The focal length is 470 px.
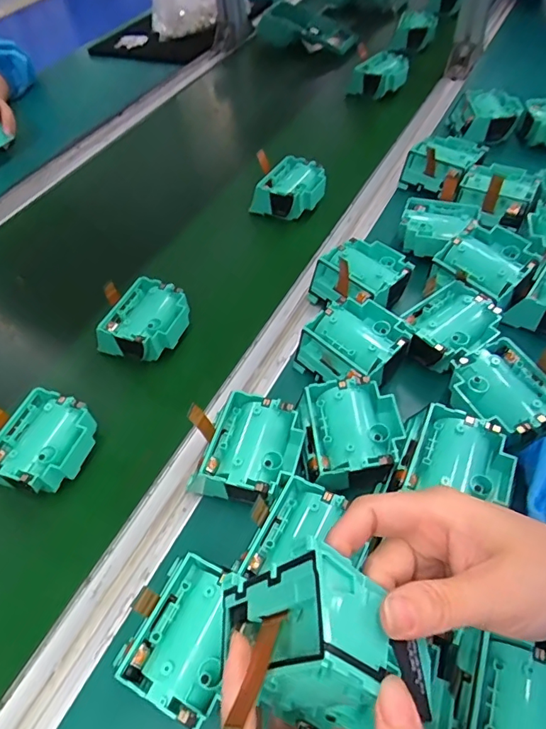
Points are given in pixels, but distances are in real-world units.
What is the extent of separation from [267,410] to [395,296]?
0.179 metres

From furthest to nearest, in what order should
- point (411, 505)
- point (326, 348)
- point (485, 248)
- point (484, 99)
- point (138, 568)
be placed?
point (484, 99) > point (485, 248) > point (326, 348) > point (138, 568) > point (411, 505)

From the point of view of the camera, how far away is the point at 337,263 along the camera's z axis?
0.437m

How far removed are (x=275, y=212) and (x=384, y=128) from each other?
0.371 meters

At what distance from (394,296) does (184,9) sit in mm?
890

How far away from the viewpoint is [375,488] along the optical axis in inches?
13.57

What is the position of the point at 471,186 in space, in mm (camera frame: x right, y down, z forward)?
(215, -192, 509)

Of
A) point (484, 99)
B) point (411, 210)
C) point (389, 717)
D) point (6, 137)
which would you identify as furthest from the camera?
point (6, 137)

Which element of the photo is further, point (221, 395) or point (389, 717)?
point (221, 395)

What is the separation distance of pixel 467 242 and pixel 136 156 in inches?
21.50

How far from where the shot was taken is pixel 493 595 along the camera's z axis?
0.180 metres

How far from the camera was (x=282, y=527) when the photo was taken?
30.0 centimetres

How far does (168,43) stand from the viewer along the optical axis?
0.958 meters

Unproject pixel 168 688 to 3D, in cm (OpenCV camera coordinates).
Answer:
(-5.6, 17.2, 25.0)

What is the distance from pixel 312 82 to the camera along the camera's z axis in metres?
0.831

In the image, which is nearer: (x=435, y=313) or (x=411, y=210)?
(x=435, y=313)

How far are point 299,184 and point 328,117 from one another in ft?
1.240

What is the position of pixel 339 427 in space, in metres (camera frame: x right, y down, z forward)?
(0.048, 0.046, 0.340)

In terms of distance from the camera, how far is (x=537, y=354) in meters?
0.424

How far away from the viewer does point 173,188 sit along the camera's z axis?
0.781 metres

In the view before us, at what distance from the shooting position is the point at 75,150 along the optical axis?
28.36 inches

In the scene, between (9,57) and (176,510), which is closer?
(176,510)

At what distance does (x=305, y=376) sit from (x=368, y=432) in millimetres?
96
